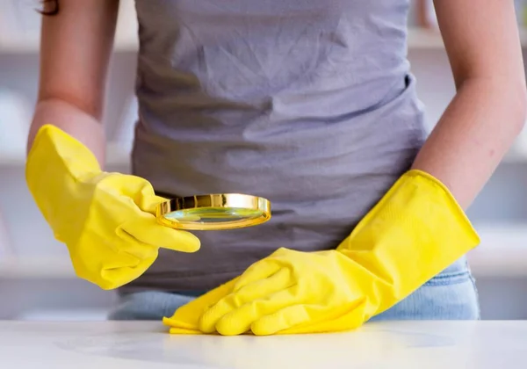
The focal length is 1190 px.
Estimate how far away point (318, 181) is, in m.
1.279
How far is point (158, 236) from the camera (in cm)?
107.8
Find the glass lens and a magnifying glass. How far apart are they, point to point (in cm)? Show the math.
Glass lens: at (213, 214), depth: about 106.3 cm
Magnifying glass: at (213, 212), depth: about 104.7 cm
Difference in the image plane: about 0.3 cm
Depth difference = 106.3 - 104.7 = 1.6 cm
Distance = sqrt(difference in the image plane^2 + depth difference^2) = sqrt(0.3^2 + 1.6^2) = 1.6 cm
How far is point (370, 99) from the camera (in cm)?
131.0
